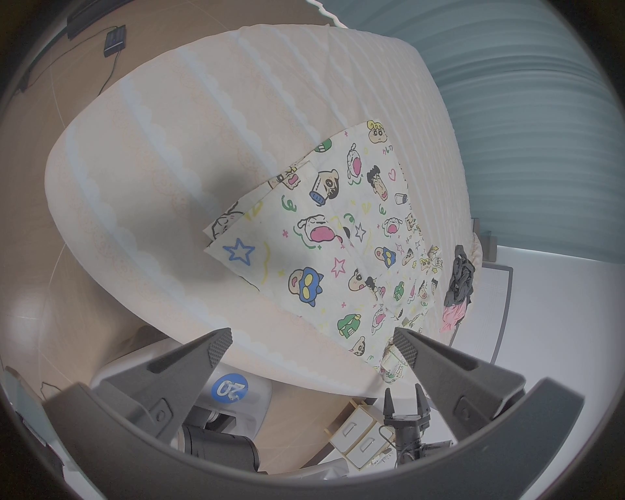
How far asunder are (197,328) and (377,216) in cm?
29.0

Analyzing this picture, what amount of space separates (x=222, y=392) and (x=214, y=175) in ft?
1.517

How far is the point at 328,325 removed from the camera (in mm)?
224

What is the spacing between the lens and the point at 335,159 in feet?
0.692

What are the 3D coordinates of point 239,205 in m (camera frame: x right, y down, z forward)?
(-0.062, -0.038, 0.136)

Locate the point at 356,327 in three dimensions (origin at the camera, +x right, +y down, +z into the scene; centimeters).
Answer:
(7.3, 12.8, 25.7)

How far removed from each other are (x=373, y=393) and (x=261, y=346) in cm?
44.7

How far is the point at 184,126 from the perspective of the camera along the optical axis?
0.113 meters

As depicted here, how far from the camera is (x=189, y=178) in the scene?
0.408 ft

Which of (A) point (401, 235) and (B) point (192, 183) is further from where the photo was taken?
(A) point (401, 235)

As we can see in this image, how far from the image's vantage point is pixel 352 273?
226 millimetres

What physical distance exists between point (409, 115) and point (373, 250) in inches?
16.35

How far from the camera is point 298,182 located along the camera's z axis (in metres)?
0.176

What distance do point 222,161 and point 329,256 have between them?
15.4 centimetres

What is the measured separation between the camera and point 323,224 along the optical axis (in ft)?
0.635

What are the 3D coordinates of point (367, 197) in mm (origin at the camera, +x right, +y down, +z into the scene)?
(89, -83, 254)

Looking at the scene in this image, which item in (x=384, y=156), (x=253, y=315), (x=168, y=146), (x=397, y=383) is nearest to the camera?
(x=168, y=146)

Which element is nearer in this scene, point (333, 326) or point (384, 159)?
point (333, 326)

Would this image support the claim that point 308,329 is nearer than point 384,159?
Yes

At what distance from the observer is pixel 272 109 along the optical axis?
16.0 centimetres

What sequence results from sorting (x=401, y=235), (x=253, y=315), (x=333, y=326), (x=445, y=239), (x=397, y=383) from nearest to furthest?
1. (x=253, y=315)
2. (x=333, y=326)
3. (x=401, y=235)
4. (x=397, y=383)
5. (x=445, y=239)

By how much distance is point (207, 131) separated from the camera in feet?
0.415

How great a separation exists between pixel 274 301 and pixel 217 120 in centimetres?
19.5
